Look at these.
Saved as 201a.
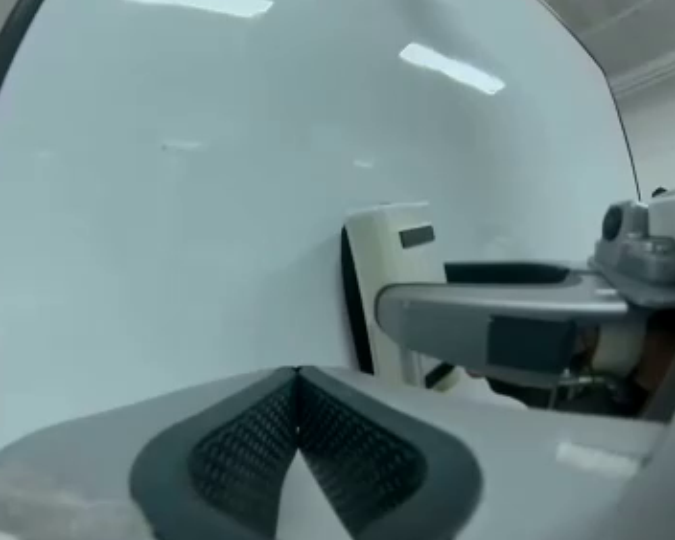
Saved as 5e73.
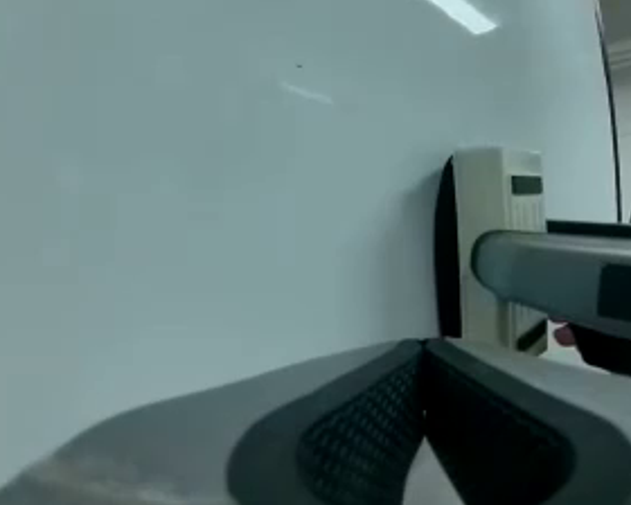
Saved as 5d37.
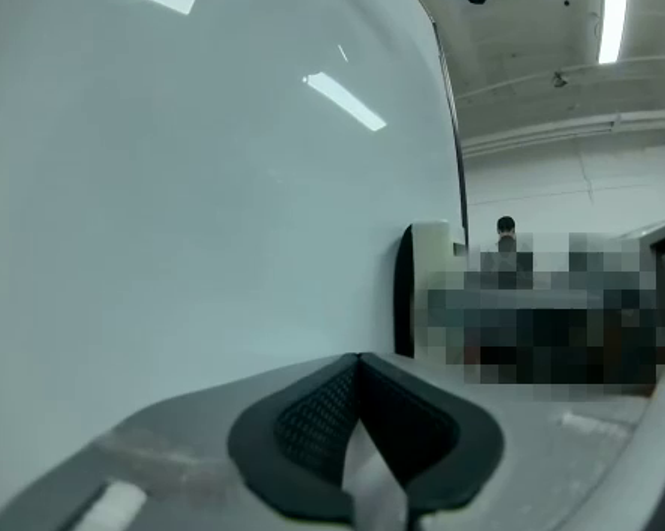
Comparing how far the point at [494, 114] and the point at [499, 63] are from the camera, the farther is the point at [494, 114].
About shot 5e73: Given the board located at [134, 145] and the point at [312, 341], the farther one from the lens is the point at [312, 341].
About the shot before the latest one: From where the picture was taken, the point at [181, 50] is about 107 mm away.
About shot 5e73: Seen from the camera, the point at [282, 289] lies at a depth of 141 mm.
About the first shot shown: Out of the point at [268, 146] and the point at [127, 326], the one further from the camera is the point at [268, 146].
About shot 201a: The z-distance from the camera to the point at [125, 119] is 139 mm.
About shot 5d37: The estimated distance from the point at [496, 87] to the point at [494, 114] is 357 mm.
